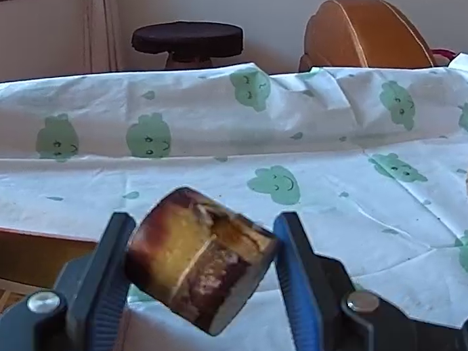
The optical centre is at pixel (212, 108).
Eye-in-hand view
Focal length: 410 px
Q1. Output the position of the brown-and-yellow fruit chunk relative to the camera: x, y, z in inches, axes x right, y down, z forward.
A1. (0.0, 1.5, 3.6)

